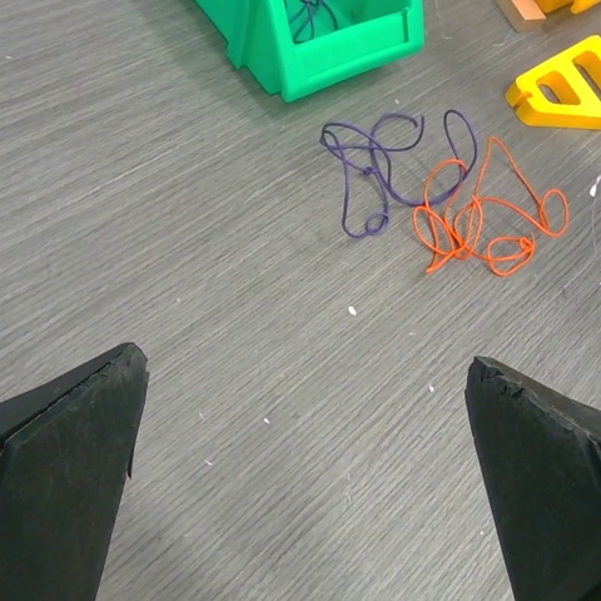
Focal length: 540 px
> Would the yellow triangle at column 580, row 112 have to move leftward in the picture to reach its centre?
yes
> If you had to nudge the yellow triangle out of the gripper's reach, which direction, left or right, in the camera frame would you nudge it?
right
